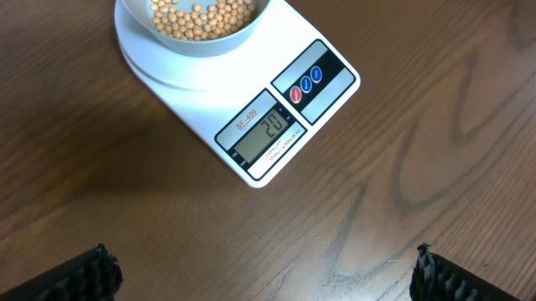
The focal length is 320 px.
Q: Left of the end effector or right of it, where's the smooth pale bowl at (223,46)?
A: To bring the tool in line with the smooth pale bowl, nudge it left.
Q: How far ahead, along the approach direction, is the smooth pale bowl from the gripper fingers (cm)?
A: The forward distance from the fingertips along the gripper's pointing direction to the smooth pale bowl is 18.1 centimetres.
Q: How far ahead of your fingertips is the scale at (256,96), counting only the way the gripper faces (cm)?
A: The along-axis distance from the fingertips to the scale works out to 20.9 centimetres.
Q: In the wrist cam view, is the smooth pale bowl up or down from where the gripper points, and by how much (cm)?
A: In the wrist camera image, the vertical offset of the smooth pale bowl from the gripper's pointing line is 4.4 centimetres up.
